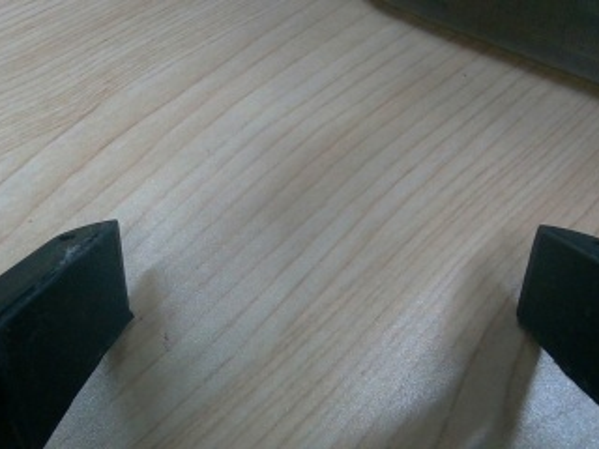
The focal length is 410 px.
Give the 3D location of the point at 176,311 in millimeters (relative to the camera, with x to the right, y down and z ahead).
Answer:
(-29, 21, 95)

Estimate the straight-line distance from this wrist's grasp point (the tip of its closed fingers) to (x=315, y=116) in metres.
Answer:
0.04

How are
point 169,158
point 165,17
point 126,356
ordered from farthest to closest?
point 165,17 → point 169,158 → point 126,356

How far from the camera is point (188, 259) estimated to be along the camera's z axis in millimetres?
101

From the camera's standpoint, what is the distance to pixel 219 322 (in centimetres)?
9.4

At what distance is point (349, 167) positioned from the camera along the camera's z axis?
114mm

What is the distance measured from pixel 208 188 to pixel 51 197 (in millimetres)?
42

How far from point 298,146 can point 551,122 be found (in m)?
0.08

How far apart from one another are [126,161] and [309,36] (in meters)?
0.07

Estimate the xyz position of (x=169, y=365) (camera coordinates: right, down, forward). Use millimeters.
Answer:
(-29, 32, 90)

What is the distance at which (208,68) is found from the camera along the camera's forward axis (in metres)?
0.13

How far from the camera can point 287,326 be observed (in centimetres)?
9.4

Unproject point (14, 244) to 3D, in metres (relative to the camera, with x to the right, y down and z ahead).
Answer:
(-0.073, 0.005, 0.100)

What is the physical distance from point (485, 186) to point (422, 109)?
0.03m

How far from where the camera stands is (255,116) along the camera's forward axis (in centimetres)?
12.0

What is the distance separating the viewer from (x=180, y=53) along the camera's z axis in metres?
0.13

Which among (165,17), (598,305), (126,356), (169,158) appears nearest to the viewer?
(598,305)

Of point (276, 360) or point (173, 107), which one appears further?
point (173, 107)

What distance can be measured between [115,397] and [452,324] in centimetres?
7.8

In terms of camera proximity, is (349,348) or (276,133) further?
(276,133)

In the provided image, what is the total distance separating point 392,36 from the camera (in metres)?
0.14

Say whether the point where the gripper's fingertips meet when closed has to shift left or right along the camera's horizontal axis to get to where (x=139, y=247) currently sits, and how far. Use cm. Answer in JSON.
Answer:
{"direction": "left", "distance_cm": 4.6}

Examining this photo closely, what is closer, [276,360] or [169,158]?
[276,360]

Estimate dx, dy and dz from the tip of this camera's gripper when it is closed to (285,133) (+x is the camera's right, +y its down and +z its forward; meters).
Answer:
(-0.010, -0.028, 0.006)

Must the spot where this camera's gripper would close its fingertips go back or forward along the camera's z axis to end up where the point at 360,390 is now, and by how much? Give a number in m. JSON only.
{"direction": "back", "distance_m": 0.023}

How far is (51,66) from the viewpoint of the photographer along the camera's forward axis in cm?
12.6

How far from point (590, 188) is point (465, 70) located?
0.166 ft
